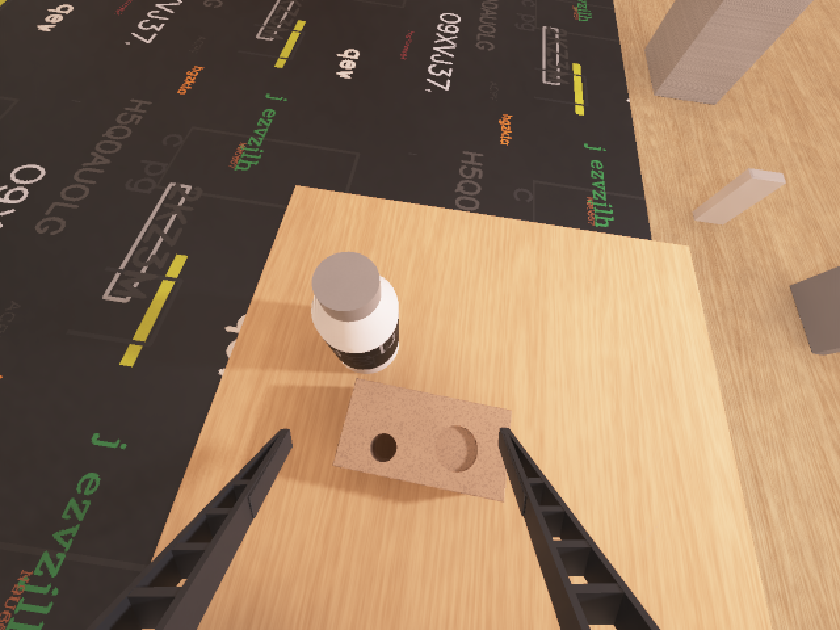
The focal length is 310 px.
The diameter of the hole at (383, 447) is 0.015 meters.
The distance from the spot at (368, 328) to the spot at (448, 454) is 0.086 meters.
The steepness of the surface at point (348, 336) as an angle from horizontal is 62°.
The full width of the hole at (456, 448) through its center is 0.024 meters.
